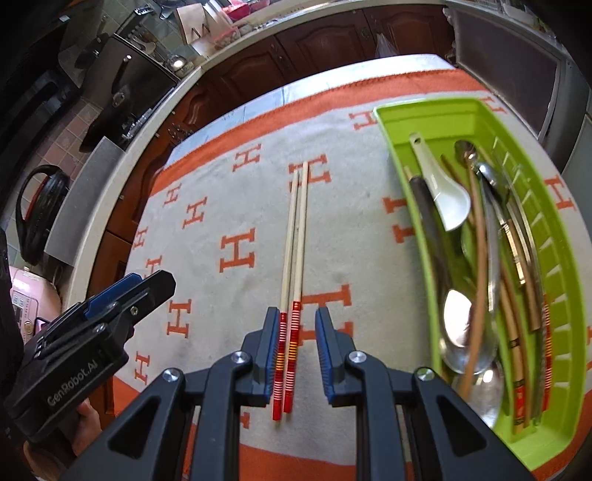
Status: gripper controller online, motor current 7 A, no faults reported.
what's the real distance the orange-and-cream H-patterned cloth seen at 229,207 to the white ceramic spoon seen at 444,192
Answer:
I'd say 23.2 centimetres.
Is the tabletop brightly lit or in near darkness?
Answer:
Brightly lit
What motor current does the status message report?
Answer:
The status message reports a motor current of 7 A.
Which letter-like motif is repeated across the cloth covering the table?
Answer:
The cloth bears a repeated orange motif resembling the letter H.
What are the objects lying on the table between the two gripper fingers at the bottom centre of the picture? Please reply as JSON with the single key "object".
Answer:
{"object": "a pair of chopsticks"}
what depth is pixel 193,202 at
Answer:
31.3 centimetres or so.
What's the depth of the white ceramic spoon seen at 444,192 in this frame?
Answer:
The camera is 14.6 centimetres from the white ceramic spoon seen at 444,192.
